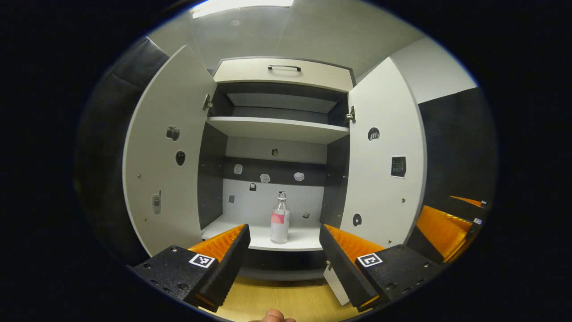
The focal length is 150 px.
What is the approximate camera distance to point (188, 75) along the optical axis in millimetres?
222

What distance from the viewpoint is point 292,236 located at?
457 mm

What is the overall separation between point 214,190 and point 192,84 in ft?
1.496

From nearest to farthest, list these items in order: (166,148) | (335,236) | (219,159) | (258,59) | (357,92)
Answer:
(335,236) < (166,148) < (357,92) < (258,59) < (219,159)

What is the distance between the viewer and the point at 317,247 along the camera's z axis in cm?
37.0

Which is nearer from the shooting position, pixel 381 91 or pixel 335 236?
pixel 335 236

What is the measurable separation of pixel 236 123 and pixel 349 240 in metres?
0.467

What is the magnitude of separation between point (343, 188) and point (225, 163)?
0.525 m

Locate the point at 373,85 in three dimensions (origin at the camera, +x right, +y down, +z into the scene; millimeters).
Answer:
(219, -220, 258)

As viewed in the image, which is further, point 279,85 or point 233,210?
point 233,210

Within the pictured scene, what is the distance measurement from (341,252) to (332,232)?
39mm

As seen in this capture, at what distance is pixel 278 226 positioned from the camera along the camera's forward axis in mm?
398

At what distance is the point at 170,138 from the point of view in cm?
22.8

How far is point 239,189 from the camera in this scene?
0.632m

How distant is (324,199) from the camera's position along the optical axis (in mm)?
614

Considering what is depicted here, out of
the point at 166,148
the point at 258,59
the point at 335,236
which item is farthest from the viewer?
the point at 258,59

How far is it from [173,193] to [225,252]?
267 millimetres

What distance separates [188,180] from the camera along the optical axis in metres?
0.319

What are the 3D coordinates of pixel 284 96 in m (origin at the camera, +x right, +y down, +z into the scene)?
(-0.004, -0.309, 0.532)

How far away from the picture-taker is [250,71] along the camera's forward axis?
0.402 m

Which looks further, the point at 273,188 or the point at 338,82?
the point at 273,188

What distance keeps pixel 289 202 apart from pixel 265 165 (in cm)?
22.3

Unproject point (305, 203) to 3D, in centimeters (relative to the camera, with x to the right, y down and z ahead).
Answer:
(9.3, 21.3, 63.7)
